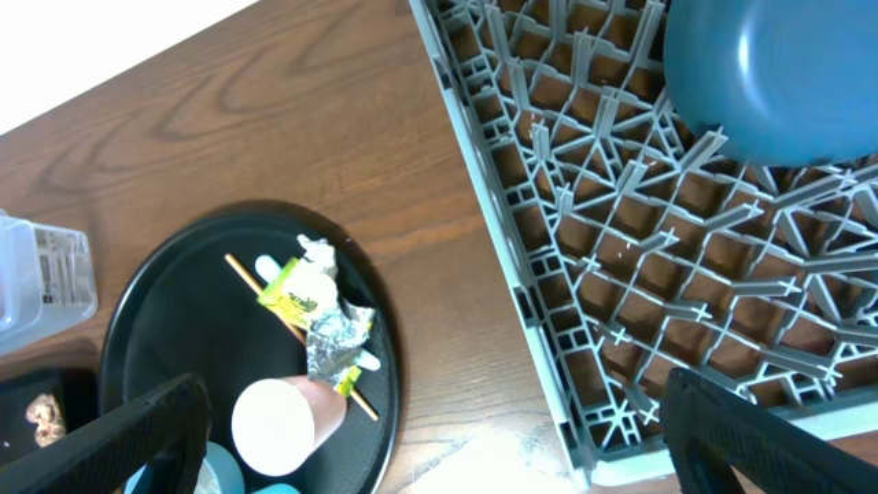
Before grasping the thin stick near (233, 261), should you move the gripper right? no
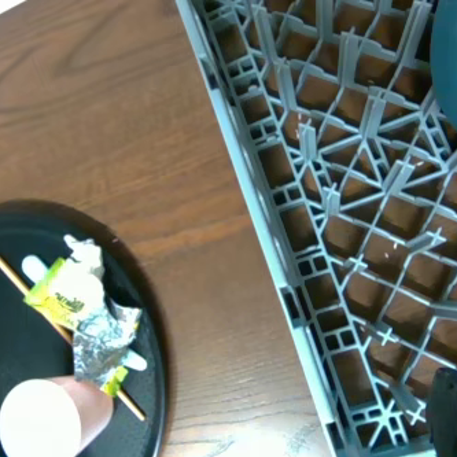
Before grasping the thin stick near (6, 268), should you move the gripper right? no
